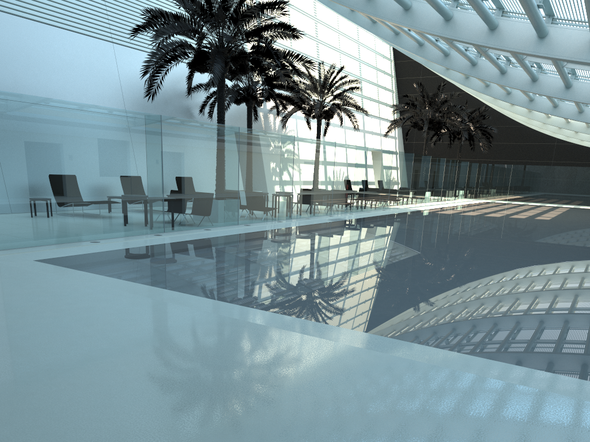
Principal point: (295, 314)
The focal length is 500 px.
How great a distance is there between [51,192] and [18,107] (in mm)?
1504

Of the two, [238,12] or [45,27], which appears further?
[45,27]

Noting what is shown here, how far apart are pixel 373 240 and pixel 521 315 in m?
6.70

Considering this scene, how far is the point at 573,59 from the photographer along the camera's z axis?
30.8 feet

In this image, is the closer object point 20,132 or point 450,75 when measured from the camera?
point 20,132

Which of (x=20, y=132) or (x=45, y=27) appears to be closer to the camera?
(x=20, y=132)

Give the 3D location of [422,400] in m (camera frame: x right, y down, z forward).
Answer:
(0.93, 0.63, 3.68)

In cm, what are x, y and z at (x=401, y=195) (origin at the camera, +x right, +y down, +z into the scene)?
(531, -589, 2494)

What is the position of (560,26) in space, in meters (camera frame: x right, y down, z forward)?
(4.96, -5.38, 9.38)

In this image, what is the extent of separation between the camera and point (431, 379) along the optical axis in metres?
4.06

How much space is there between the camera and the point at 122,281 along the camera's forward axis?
23.3 ft

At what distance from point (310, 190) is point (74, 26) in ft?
31.1

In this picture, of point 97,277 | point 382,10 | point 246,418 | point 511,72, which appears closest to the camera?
point 246,418

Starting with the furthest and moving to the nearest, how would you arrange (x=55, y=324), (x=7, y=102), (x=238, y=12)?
(x=238, y=12) → (x=7, y=102) → (x=55, y=324)

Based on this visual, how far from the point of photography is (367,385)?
3.90 meters

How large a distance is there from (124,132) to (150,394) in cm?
864

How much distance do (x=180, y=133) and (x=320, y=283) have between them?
6540 millimetres

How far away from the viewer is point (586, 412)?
142 inches

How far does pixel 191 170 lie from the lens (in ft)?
40.7

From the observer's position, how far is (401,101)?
136 feet

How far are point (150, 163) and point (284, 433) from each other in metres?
9.68

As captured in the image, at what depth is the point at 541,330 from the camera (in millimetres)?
5705

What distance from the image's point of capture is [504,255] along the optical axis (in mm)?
11134
